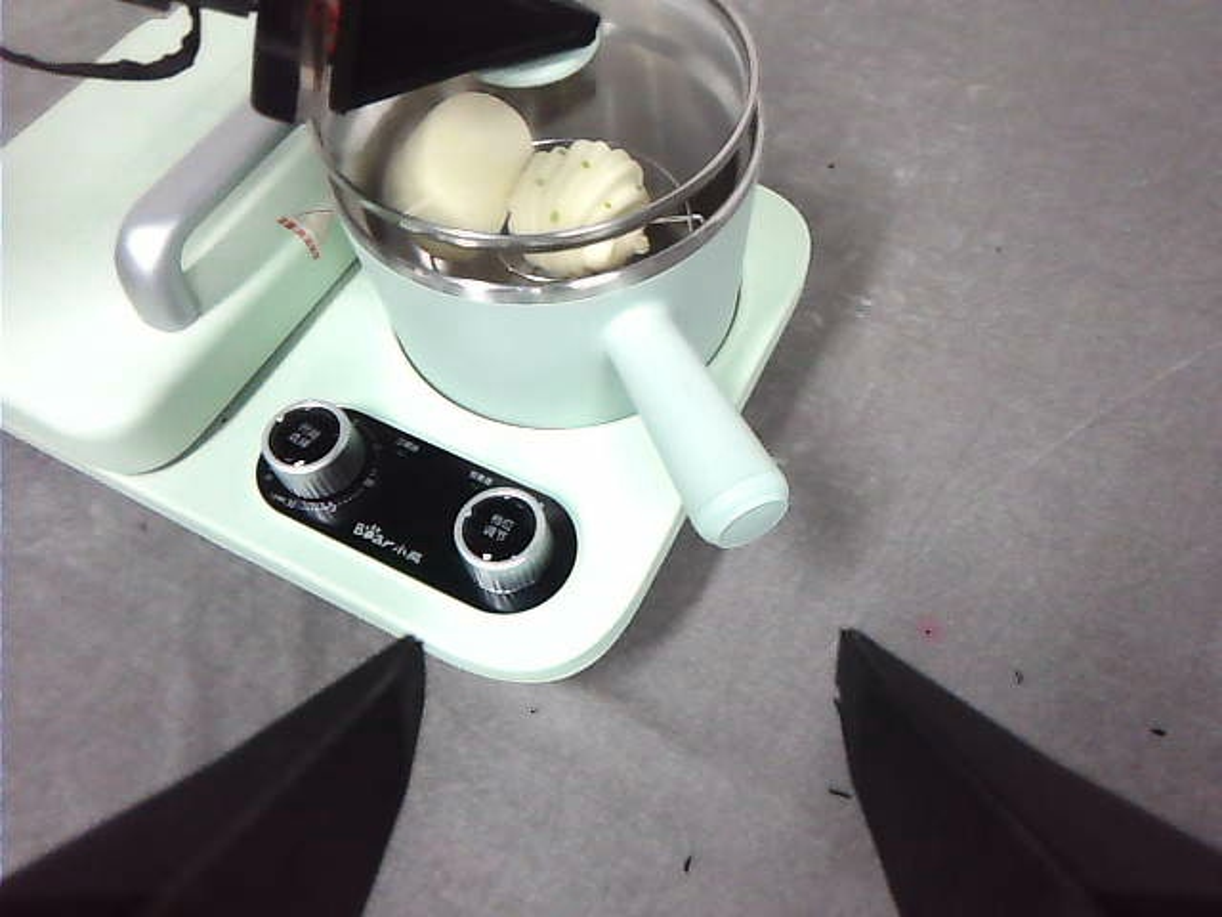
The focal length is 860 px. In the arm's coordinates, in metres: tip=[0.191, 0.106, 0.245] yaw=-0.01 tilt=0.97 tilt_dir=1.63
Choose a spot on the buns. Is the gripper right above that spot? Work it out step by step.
Buns: at (510, 176)
Spot straight below the gripper: (685, 892)
Gap right in the picture ≈ -0.055 m
Gap up in the picture ≈ 0.230 m
Picture right, in the arm's axes = (cos(yaw), sin(yaw)) = (cos(-0.01), sin(-0.01)) = (1.000, -0.010)
Picture up, in the arm's axes = (-sin(yaw), cos(yaw)) = (0.010, 1.000)
Move = gap right * picture right + gap up * picture up = -0.055 * (1.000, -0.010) + 0.230 * (0.010, 1.000) = (-0.053, 0.231) m
Goal = tip + move = (0.191, 0.106) + (-0.053, 0.231) = (0.138, 0.337) m
Length of the move = sqrt((-0.053)^2 + 0.231^2) = 0.237 m
Lined up (within 0.02 m)? 0.237 >= 0.02, so no
